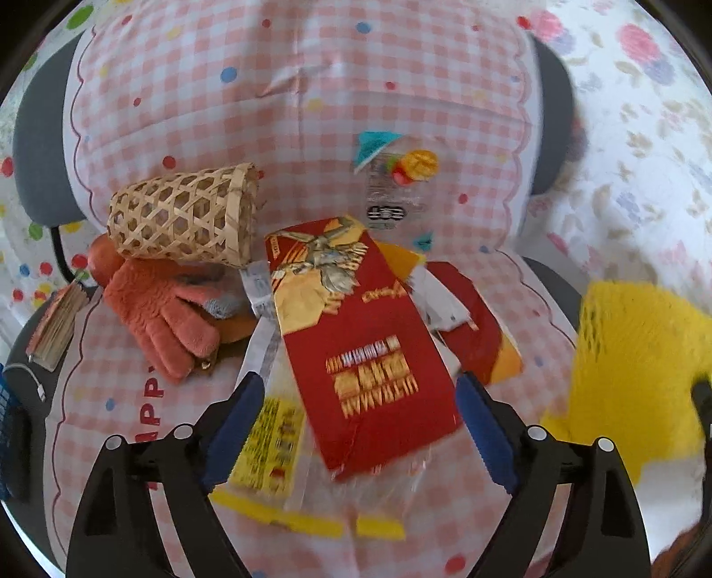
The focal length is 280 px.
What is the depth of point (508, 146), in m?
0.265
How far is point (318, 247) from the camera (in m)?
0.208
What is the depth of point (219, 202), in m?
0.165
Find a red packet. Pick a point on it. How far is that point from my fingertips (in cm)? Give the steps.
Where the fingertips would meet: at (357, 375), depth ≈ 13.1 cm
Red packet: at (377, 390), depth ≈ 13.9 cm
Ahead = object depth − fingertip depth = 13.9 − 13.1 = 0.8 cm
Right of the fingertips ≈ 1.0 cm
Down from the fingertips ≈ 1.0 cm
Distance = √(ahead² + right² + down²) = √(0.8² + 1.0² + 1.0²) = 1.6 cm
